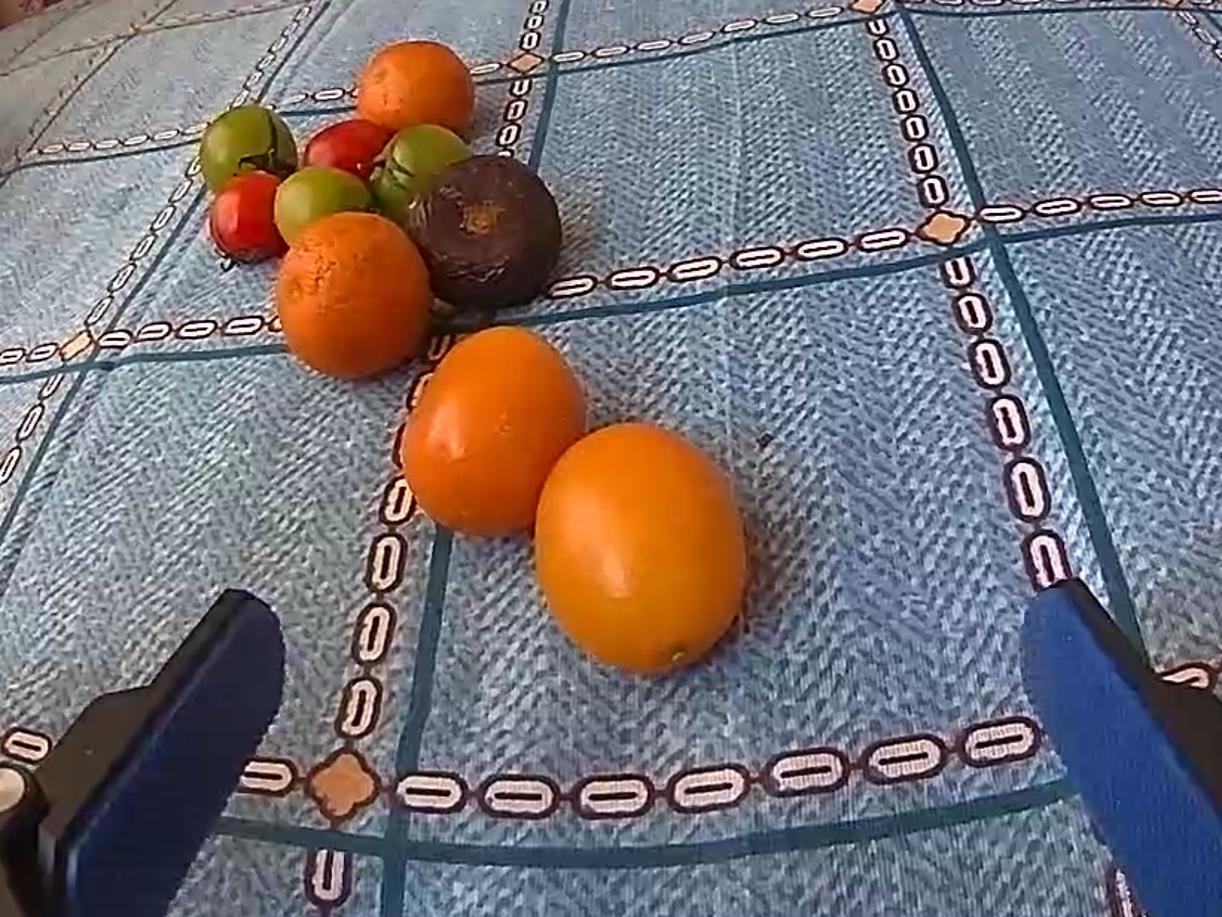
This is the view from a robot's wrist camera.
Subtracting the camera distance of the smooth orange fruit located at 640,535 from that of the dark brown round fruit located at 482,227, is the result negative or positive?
positive

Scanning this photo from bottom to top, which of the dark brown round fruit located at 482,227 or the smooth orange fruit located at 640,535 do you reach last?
the dark brown round fruit

